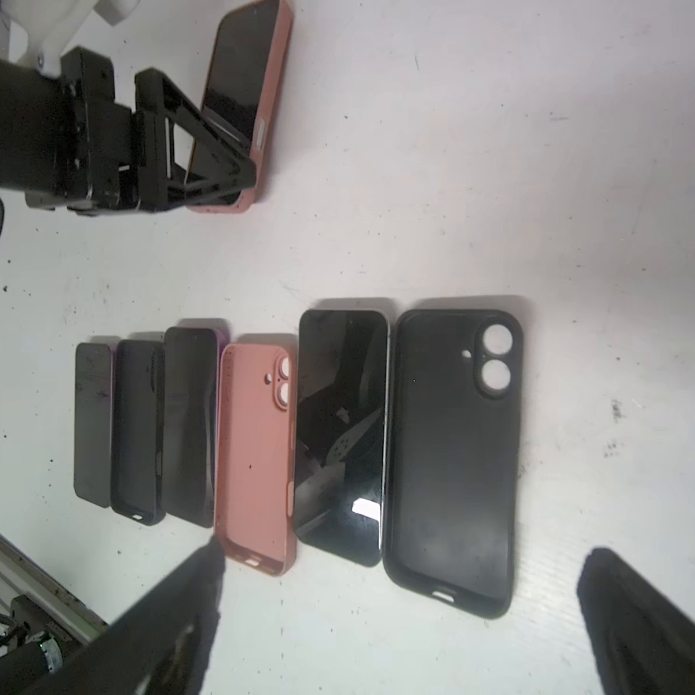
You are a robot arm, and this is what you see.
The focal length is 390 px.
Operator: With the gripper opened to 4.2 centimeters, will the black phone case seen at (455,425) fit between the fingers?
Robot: No
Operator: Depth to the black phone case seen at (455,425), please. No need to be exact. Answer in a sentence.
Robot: The depth is 22 centimeters.
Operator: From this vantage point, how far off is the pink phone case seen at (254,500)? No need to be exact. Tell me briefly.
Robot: Approximately 29 centimeters.
